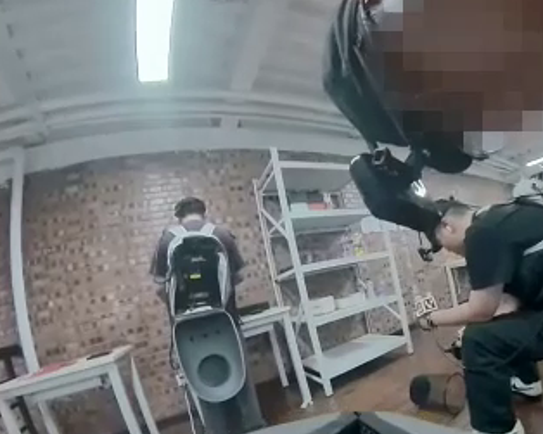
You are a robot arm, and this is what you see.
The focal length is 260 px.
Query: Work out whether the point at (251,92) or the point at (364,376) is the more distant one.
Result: The point at (251,92).
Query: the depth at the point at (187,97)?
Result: 2.12 m.
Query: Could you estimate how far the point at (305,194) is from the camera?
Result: 1.96 m.
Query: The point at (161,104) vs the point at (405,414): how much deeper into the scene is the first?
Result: 1.14 m.
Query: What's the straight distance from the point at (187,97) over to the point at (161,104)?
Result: 0.20 m.
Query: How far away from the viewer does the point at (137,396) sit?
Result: 1.47 m.
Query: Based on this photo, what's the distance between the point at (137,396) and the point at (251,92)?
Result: 2.32 m.
